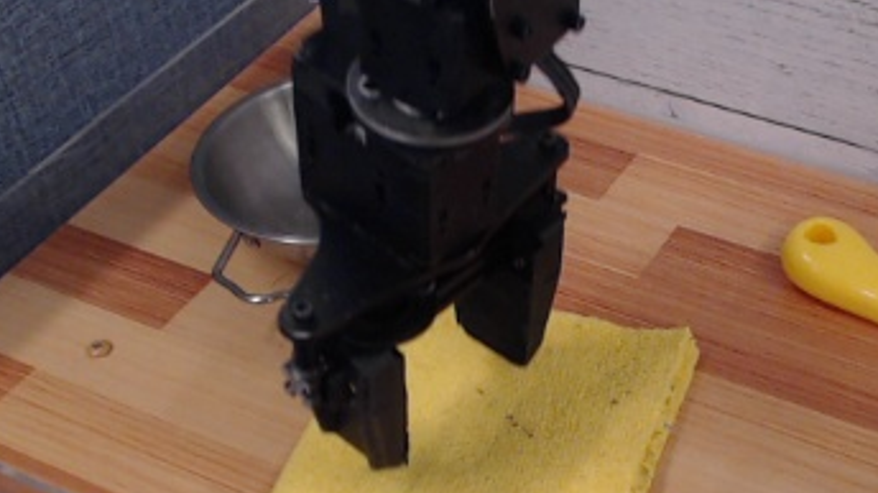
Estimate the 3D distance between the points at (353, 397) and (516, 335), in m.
0.072
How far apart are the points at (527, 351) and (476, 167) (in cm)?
8.7
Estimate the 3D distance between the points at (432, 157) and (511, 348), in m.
0.106
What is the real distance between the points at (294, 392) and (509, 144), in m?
0.092
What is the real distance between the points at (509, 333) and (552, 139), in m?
0.061
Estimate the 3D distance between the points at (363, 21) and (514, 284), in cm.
10.8
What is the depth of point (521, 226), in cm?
43.3
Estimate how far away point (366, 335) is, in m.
0.394
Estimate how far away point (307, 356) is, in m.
0.385
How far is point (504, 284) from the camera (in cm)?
44.7
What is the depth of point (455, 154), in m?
0.375
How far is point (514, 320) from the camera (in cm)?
45.4
